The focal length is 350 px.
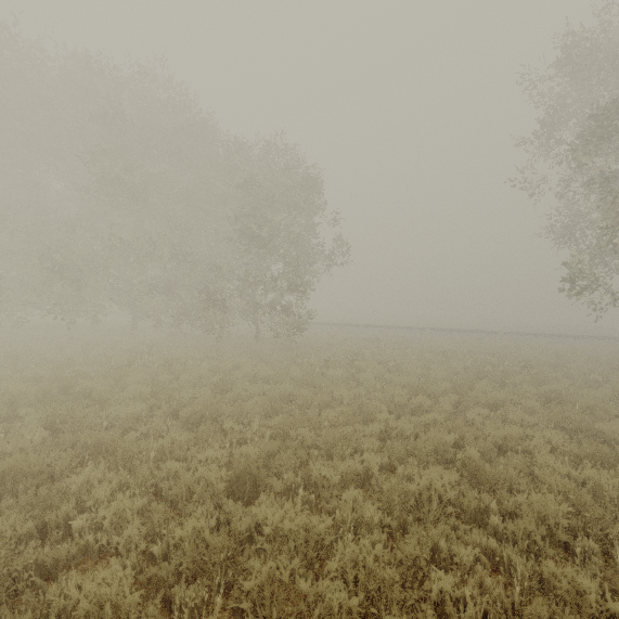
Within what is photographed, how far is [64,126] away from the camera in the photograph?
63.2ft

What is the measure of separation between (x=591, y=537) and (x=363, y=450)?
12.3ft

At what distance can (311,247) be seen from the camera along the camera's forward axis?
19.8 m

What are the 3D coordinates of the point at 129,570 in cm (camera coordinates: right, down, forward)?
(-188, 273, 378)

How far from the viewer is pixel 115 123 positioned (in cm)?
1765

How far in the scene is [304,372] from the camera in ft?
43.8

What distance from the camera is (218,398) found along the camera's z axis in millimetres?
9057

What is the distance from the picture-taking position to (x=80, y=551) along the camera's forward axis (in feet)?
14.8

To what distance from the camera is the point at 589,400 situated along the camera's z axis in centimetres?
1040

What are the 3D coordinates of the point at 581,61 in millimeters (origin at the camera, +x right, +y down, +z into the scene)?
(11799, -10766, 14350)

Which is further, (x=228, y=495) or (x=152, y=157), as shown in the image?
(x=152, y=157)

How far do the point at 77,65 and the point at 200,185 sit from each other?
9819 mm

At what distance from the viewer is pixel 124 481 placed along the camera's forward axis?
5.72 m

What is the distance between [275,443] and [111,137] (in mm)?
17640

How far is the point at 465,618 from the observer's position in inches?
137

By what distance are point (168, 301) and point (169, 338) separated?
7.18 ft

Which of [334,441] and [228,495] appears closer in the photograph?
[228,495]

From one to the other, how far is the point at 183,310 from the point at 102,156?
917cm

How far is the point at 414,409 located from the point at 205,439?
19.0 feet

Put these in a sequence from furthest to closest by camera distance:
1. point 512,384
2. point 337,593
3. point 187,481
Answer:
1. point 512,384
2. point 187,481
3. point 337,593

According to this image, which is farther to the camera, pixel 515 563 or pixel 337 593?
pixel 515 563

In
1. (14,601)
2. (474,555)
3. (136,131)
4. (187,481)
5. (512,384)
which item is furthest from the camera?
(136,131)

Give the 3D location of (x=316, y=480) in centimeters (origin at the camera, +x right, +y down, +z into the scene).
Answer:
(11, 279, 576)
